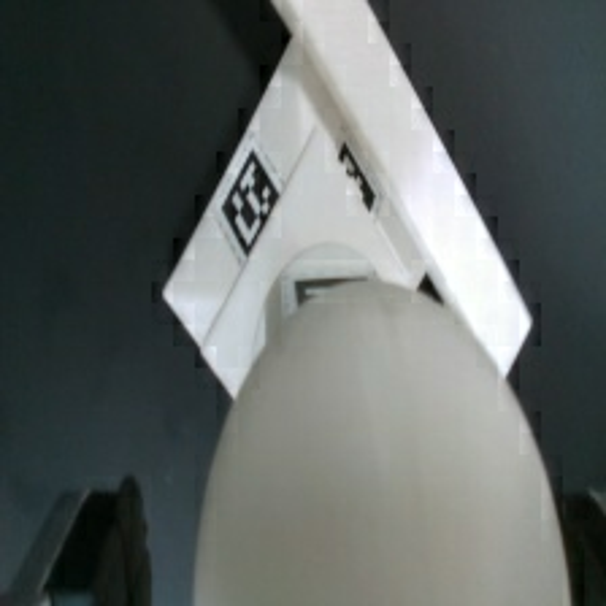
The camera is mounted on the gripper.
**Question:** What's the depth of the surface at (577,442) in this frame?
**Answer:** The surface at (577,442) sits about 23.9 centimetres away.

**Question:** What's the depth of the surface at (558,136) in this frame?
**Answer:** The surface at (558,136) sits about 21.5 centimetres away.

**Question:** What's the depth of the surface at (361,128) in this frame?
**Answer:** The surface at (361,128) sits about 17.2 centimetres away.

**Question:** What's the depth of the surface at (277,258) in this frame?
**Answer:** The surface at (277,258) sits about 13.9 centimetres away.

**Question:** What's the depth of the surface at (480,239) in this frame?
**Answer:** The surface at (480,239) sits about 18.4 centimetres away.

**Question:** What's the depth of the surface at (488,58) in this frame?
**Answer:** The surface at (488,58) sits about 20.5 centimetres away.

